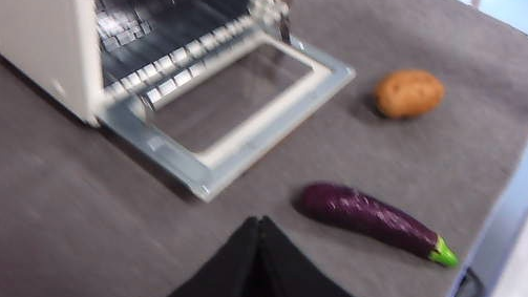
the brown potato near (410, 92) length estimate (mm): 91
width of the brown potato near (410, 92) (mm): 63
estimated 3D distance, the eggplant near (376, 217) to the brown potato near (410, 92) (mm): 199
